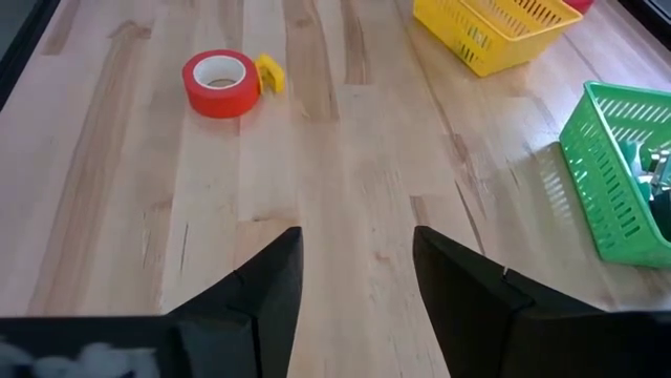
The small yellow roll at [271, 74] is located twenty-four centimetres from the end effector's fingertips.
